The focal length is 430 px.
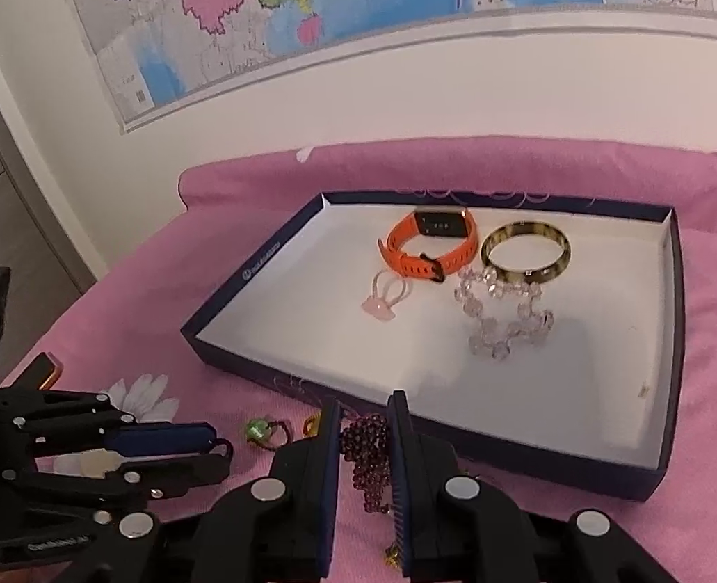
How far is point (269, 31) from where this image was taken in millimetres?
396

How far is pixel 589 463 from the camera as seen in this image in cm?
13.4

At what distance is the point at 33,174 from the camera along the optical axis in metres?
1.072

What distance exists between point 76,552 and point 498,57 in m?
0.411

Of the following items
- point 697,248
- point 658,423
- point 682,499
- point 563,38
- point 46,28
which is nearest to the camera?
point 682,499

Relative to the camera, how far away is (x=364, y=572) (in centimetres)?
15.5

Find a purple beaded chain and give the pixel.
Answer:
(367,462)

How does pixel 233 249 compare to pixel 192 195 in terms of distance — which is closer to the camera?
pixel 233 249

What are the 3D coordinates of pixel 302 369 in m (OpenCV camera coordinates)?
(-0.035, 0.049, 0.263)

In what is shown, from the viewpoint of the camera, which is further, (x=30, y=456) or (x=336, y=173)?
(x=336, y=173)

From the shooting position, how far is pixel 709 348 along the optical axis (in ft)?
0.570

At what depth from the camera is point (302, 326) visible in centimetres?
29.4

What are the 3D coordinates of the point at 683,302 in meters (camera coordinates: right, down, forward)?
(0.161, 0.004, 0.167)

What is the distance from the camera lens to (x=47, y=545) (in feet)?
0.347

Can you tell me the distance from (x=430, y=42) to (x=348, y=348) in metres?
0.268

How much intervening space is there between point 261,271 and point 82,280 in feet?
4.277

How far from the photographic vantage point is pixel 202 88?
1.666 feet

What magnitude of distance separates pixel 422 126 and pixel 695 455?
0.353 meters
